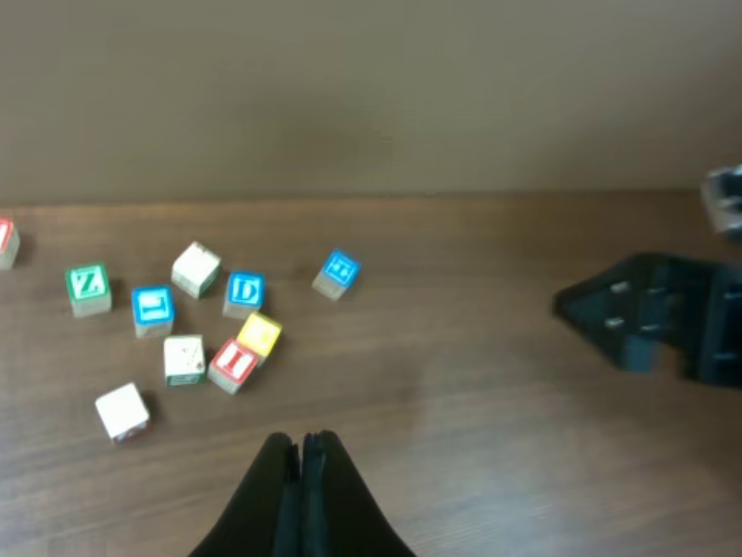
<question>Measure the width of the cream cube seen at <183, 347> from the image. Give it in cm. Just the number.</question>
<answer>3.0</answer>
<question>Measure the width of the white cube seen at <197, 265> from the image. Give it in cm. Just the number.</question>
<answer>3.5</answer>
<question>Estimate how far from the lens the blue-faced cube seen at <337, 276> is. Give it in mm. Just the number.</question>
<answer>475</answer>
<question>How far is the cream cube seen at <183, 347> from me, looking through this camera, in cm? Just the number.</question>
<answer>40.5</answer>
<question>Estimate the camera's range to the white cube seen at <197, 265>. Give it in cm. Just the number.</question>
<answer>44.3</answer>
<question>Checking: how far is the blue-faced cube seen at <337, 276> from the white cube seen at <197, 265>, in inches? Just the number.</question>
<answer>5.1</answer>
